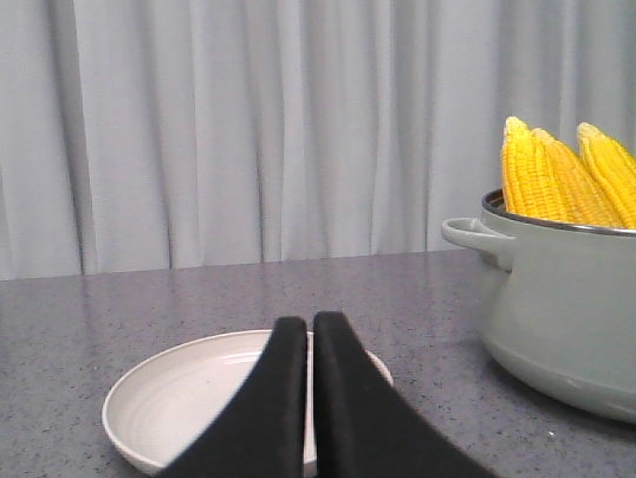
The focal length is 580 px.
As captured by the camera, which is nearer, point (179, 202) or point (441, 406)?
point (441, 406)

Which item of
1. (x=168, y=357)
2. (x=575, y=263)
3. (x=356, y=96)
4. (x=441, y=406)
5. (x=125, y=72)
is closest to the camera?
(x=575, y=263)

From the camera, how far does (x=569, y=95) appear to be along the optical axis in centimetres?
83.4

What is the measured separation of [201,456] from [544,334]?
1.205ft

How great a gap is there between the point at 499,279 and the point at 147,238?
535 mm

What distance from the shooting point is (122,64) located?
2.506 ft

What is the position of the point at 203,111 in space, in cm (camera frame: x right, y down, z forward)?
(-15.3, -17.1, 78.1)

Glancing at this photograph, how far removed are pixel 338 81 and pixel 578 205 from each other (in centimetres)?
42.4

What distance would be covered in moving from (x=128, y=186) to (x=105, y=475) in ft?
1.63

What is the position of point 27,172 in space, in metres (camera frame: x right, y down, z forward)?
(-0.385, -0.089, 0.776)

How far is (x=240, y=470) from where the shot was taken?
70 millimetres

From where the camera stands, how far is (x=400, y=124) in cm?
82.8

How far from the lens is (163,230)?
825mm

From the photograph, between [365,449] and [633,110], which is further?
[633,110]

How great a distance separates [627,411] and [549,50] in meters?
0.61

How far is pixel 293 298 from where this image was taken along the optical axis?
0.68 m

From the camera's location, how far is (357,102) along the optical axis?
82.0 cm

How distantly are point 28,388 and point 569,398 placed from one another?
41.0 centimetres

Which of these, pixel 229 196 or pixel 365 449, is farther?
pixel 229 196

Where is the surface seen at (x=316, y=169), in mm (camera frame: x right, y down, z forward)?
(-3, -97, 827)

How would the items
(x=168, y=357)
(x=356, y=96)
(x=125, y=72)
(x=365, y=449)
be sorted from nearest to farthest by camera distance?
1. (x=365, y=449)
2. (x=168, y=357)
3. (x=125, y=72)
4. (x=356, y=96)

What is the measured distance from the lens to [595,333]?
0.37m

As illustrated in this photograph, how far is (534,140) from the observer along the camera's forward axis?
1.640 ft
